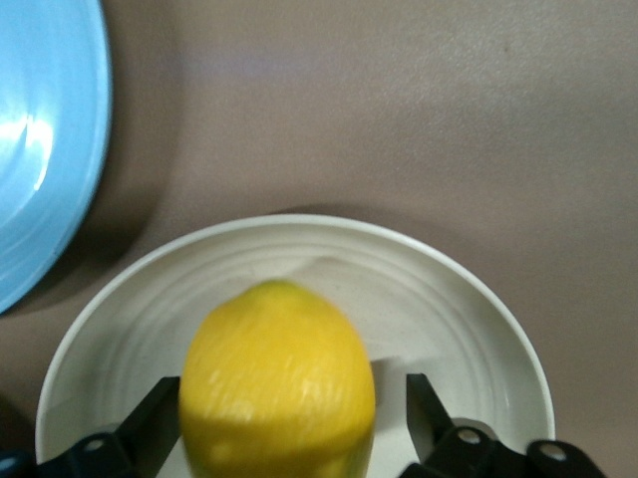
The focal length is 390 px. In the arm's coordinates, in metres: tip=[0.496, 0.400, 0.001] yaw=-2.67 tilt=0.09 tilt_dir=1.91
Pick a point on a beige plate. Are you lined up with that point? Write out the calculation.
Beige plate: pixel (458, 298)
Where the gripper would land: (296, 380)
Error right in the image ≈ 0.069 m
Error up in the image ≈ 0.033 m
Image right, in the arm's axes = (cos(yaw), sin(yaw)) = (cos(-2.67), sin(-2.67)) = (-0.891, -0.454)
Image up, in the arm's axes = (-sin(yaw), cos(yaw)) = (0.454, -0.891)
Move = error right × image right + error up × image up = 0.069 × (-0.891, -0.454) + 0.033 × (0.454, -0.891) = (-0.046, -0.061) m
Goal = tip + move = (0.496, 0.400) + (-0.046, -0.061) = (0.450, 0.339) m
Length of the move = √((-0.046)² + (-0.061)²) = 0.076 m
Lined up (within 0.02 m)? 0.076 ≥ 0.02, so no
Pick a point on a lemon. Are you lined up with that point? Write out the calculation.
Lemon: pixel (277, 384)
Where the gripper would land: (296, 380)
Error right in the image ≈ -0.004 m
Error up in the image ≈ 0.018 m
Image right, in the arm's axes = (cos(yaw), sin(yaw)) = (cos(-2.67), sin(-2.67)) = (-0.891, -0.454)
Image up, in the arm's axes = (-sin(yaw), cos(yaw)) = (0.454, -0.891)
Move = error right × image right + error up × image up = -0.004 × (-0.891, -0.454) + 0.018 × (0.454, -0.891) = (0.012, -0.014) m
Goal = tip + move = (0.496, 0.400) + (0.012, -0.014) = (0.508, 0.386) m
Length of the move = √(0.012² + (-0.014)²) = 0.018 m
Lined up (within 0.02 m)? 0.018 < 0.02, so yes
